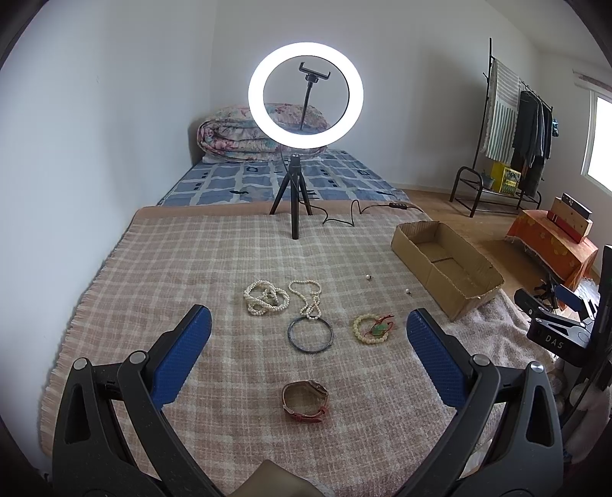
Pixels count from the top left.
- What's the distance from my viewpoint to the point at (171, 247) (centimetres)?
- I'd estimate 50 cm.
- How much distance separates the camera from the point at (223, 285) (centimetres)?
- I'd estimate 42 cm.
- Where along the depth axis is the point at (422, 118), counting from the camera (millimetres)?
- The point at (422, 118) sits about 1698 mm away.
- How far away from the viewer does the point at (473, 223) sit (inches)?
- About 63 in.
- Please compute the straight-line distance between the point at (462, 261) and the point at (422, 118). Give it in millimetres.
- About 1762 mm apart.
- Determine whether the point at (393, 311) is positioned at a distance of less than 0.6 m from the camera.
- yes
